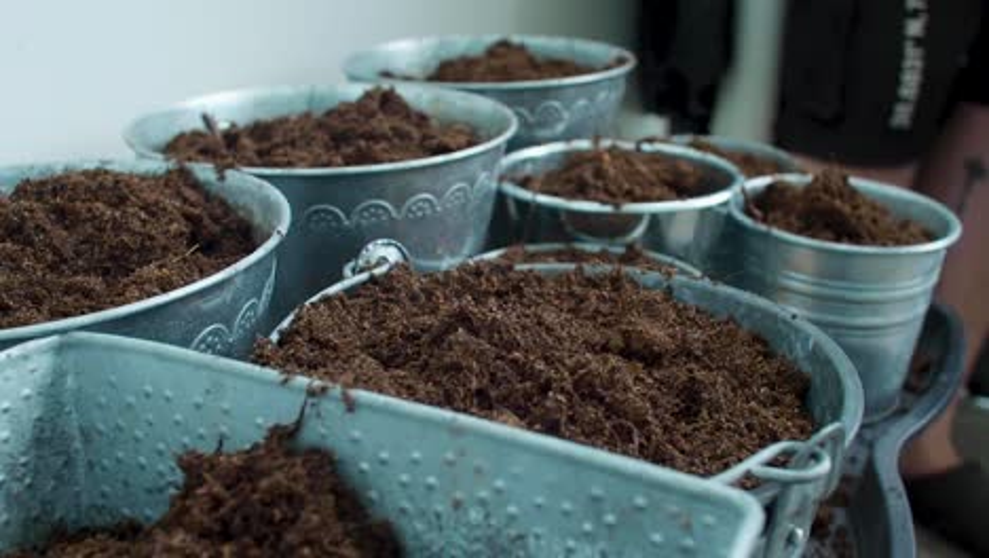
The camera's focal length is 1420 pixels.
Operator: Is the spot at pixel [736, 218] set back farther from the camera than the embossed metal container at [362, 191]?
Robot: yep
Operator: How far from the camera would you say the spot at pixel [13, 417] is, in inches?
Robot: 22.6 in
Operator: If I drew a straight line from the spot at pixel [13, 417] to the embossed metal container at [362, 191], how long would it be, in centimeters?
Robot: 22.8 cm
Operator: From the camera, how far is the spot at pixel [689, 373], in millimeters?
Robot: 656 mm
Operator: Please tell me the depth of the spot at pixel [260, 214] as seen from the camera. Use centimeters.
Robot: 70.1 cm
